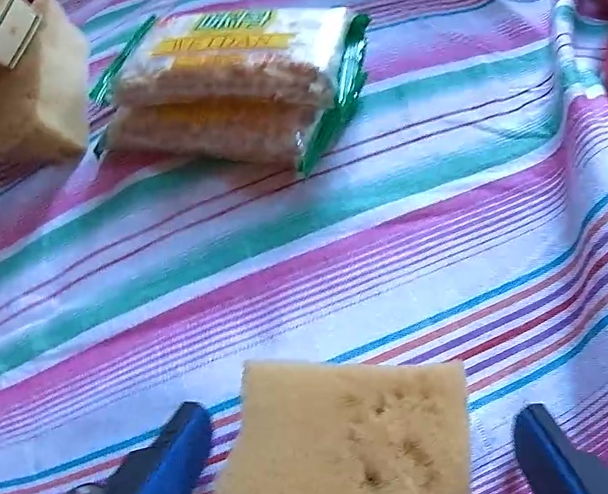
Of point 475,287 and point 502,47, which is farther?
point 502,47

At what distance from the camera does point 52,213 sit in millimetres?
184

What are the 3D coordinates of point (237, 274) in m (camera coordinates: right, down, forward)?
(-0.024, 0.010, 0.155)

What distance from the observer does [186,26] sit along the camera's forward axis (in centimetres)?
17.0

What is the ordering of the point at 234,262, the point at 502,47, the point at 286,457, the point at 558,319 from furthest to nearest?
the point at 502,47 → the point at 234,262 → the point at 558,319 → the point at 286,457

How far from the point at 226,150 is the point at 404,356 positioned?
105mm

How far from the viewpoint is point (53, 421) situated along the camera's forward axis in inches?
5.48

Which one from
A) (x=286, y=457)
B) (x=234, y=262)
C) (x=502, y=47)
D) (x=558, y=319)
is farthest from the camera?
(x=502, y=47)

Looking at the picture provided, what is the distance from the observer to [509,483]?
106 mm

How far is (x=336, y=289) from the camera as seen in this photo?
0.146 metres

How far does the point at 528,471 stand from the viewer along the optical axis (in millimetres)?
90

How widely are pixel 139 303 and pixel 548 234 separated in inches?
6.14

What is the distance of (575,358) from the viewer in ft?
0.388

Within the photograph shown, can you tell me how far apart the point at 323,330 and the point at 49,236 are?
0.138m

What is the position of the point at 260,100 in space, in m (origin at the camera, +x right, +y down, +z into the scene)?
(-0.018, -0.057, 0.161)

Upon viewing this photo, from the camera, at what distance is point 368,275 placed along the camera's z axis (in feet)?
0.481

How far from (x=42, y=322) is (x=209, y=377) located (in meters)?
0.086

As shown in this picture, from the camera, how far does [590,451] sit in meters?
0.102

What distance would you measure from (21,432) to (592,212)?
9.36 inches

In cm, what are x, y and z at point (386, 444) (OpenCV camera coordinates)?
(1.9, 4.7, 9.4)

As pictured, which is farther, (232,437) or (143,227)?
(143,227)

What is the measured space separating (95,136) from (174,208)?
7.6cm

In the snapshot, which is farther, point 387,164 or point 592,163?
point 387,164
